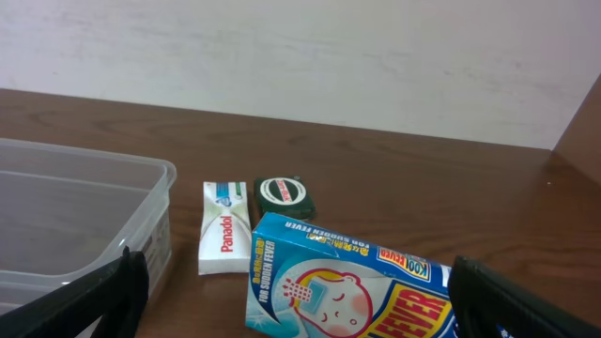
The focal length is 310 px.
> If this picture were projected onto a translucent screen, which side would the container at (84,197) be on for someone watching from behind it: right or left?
right
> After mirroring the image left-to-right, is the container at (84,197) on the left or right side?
right
